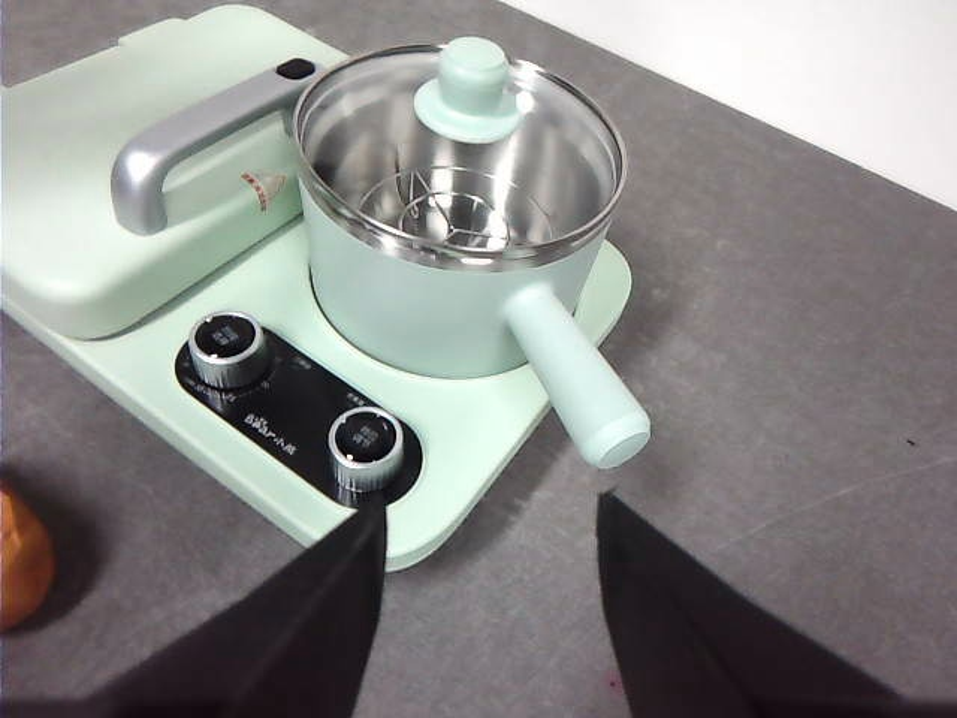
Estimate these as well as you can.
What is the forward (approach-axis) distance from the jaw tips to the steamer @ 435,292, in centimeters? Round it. 18
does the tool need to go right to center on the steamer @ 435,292 no
